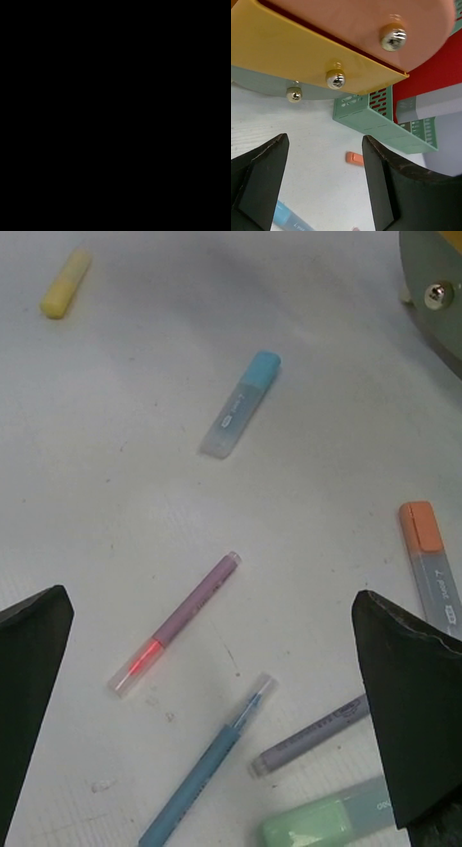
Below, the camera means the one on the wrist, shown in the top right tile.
Between the spot at (298, 54) and the yellow drawer @ (291, 53), the distance is 0.007 metres.
Between the spot at (309, 98) and the yellow drawer @ (291, 53), the one that comes first in depth is the yellow drawer @ (291, 53).
Depth-wise, of the spot at (282, 75) and the spot at (417, 10), the nearer is the spot at (417, 10).
Measured from the camera, the spot at (298, 54) is 0.176 metres away.
Of the spot at (254, 21) and the spot at (405, 47), the camera is farther from the spot at (405, 47).
From where the picture was taken, the spot at (252, 56) is about 0.168 metres away.
The direct distance between the spot at (252, 56) and the spot at (405, 47) works out to 0.144 metres.
